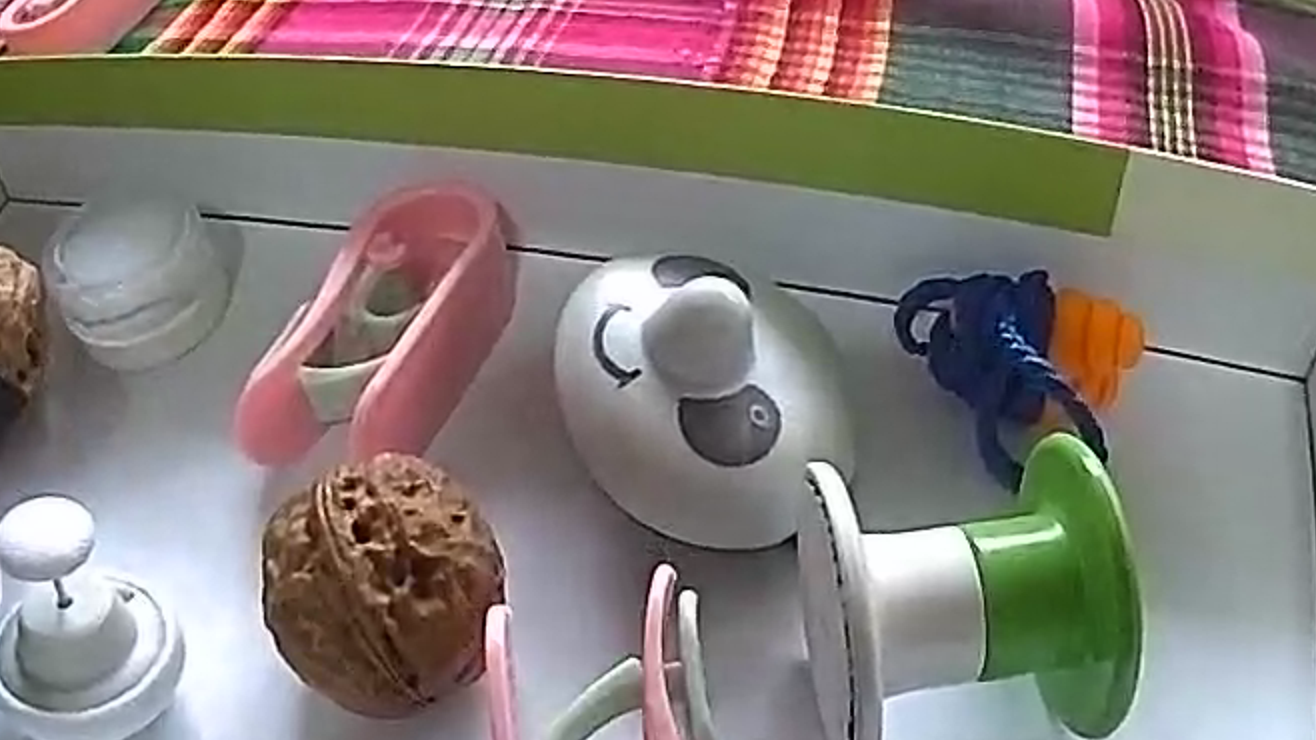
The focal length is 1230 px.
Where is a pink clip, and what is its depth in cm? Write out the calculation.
Location: (383, 353)
Endpoints: (325, 431), (488, 196)
Apparent size = √((488 - 325)² + (431 - 196)²) = 286 px
True size ≈ 4.2 cm
Distance = focal length · true size / apparent size = 1230 · 4.2 / 286 = 18.1 cm
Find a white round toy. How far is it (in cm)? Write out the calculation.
Location: (693, 381)
Endpoints: (563, 416), (841, 389)
Apparent size = √((841 - 563)² + (416 - 389)²) = 279 px
True size ≈ 3.5 cm
Distance = focal length · true size / apparent size = 1230 · 3.5 / 279 = 15.4 cm
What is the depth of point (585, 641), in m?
0.15
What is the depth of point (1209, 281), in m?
0.15
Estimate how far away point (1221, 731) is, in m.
0.13
